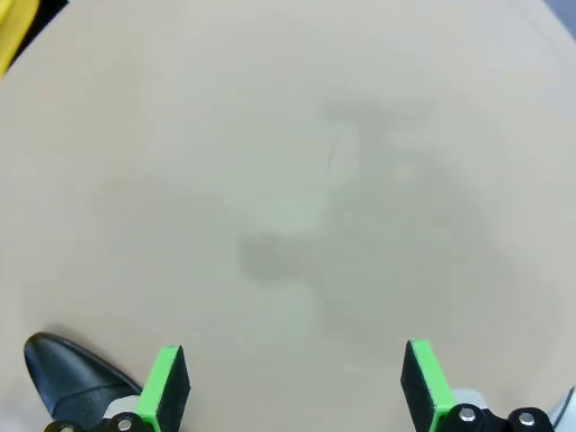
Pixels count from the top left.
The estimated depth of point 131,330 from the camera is 321 mm.
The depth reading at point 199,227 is 314 mm.
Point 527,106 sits 293 mm from the camera.
